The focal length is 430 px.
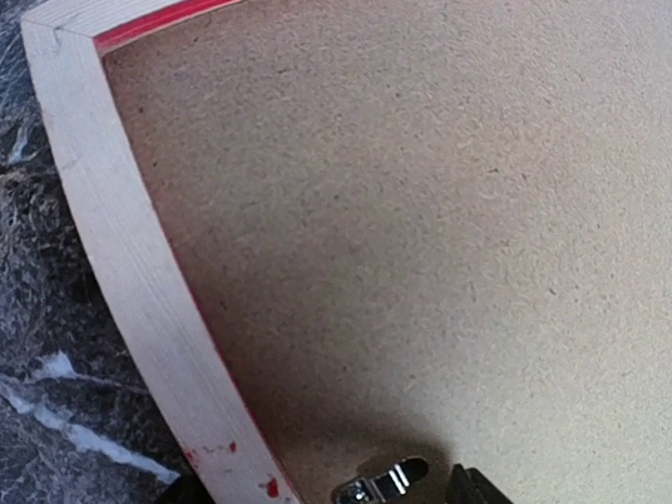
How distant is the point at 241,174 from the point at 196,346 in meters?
0.037

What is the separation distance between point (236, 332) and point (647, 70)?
6.38 inches

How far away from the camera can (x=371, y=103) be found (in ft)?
0.316

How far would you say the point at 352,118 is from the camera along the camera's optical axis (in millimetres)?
95

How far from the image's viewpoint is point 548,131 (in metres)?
0.107

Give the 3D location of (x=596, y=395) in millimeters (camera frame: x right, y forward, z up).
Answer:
(78, 108, -42)

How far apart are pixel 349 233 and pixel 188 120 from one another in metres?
0.043

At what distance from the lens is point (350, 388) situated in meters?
0.093

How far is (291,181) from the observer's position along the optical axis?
0.302ft

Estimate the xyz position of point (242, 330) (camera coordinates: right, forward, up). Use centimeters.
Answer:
(-2.0, 8.9, -1.7)

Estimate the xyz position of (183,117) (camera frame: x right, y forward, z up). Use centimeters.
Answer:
(-3.3, 8.7, 3.0)

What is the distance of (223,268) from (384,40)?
0.067 meters

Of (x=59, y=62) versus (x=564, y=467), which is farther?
(x=564, y=467)

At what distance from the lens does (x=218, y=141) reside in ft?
0.292

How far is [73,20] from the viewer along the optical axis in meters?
0.072

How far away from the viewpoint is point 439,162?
0.099m

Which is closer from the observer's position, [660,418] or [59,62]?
[59,62]

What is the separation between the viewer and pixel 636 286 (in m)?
0.112

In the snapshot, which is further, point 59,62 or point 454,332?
point 454,332

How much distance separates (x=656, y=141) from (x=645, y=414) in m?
0.093

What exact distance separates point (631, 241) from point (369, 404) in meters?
0.094
